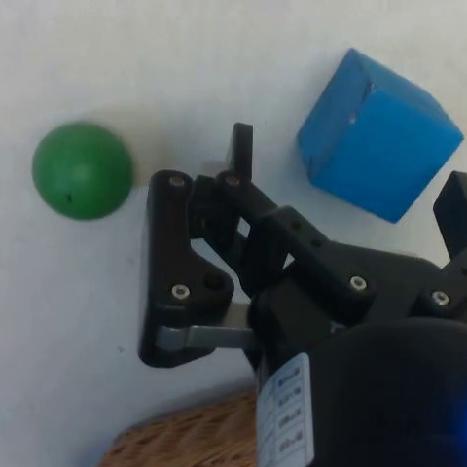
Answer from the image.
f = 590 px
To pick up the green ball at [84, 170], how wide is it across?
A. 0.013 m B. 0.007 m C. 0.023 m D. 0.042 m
D
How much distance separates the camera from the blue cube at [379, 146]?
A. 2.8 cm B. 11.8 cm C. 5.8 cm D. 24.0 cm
D
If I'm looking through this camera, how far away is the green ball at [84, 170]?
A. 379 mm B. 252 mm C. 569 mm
B
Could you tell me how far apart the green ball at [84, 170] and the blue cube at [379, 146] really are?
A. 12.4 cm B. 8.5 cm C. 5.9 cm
A
